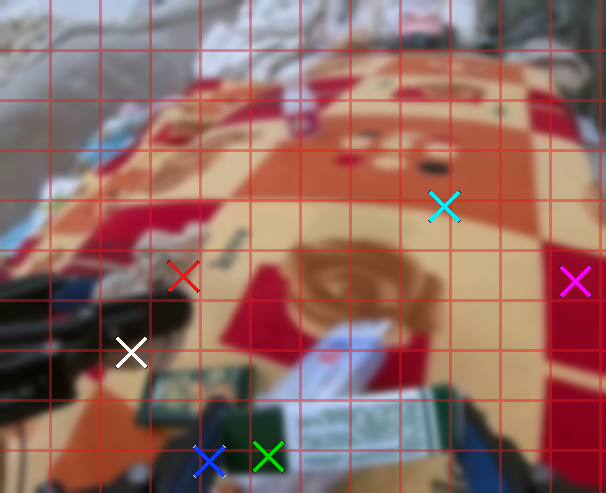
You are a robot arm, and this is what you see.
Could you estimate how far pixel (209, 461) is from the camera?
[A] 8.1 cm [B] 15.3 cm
A
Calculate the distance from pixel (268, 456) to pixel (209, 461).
1.7 cm
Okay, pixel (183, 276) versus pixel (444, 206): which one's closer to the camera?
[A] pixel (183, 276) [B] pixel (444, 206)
A
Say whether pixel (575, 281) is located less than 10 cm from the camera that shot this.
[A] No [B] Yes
A
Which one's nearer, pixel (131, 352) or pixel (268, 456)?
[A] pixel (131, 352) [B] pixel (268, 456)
B
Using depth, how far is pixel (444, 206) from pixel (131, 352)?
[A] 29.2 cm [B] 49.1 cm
A
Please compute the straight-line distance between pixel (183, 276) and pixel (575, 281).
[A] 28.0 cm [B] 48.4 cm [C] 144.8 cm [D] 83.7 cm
A
